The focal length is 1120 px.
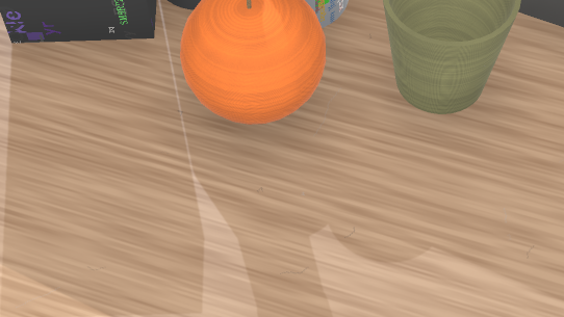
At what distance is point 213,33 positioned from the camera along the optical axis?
1.982 ft

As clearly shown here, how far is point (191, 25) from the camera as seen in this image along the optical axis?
2.028 feet

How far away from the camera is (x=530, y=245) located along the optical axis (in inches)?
23.85

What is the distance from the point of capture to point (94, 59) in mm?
689

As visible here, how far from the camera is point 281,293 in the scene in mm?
595

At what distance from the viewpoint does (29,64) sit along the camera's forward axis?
2.259ft

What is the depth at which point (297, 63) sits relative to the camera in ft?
1.99
